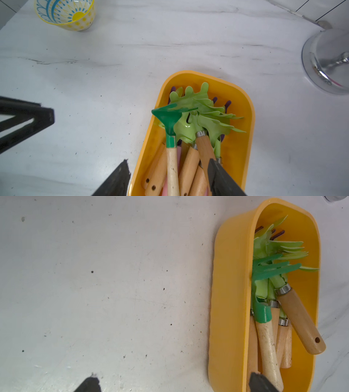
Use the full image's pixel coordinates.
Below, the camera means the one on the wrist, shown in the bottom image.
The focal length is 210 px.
For alignment with the rake at pixel (267, 353), the direction of travel is right.
Measured left/right from the fingertips, the box at pixel (225, 305) sits 67 mm right.
In the gripper's forward direction, the gap from the tips to the rake at pixel (267, 353) measures 120 mm.
Depth-wise, along the approach, the box at pixel (225, 305) lies in front of the fingers by 132 mm.
